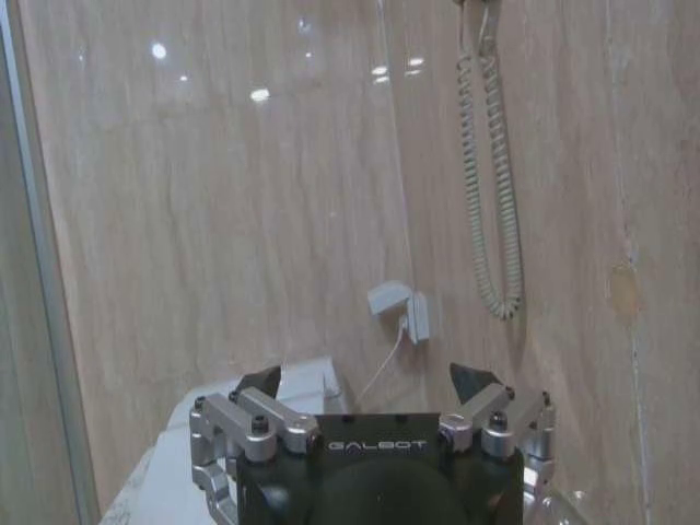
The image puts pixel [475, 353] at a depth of 28.5 in.
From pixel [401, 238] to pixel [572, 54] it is 30.3 in.
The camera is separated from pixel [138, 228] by 42.9 in.
